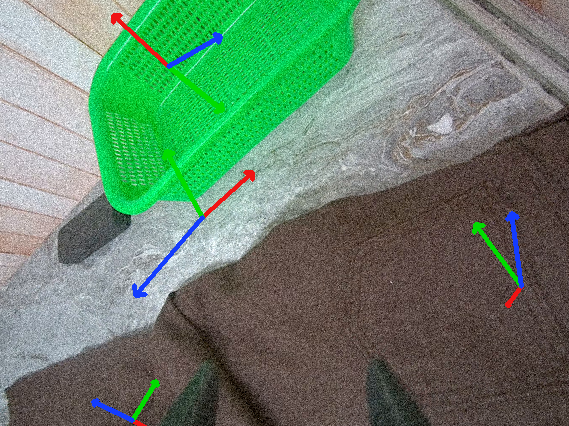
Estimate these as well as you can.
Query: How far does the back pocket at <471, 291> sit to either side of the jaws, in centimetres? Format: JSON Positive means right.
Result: {"right_cm": 12.6}
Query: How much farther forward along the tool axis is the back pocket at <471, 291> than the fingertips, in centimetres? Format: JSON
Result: {"result_cm": 8.9}
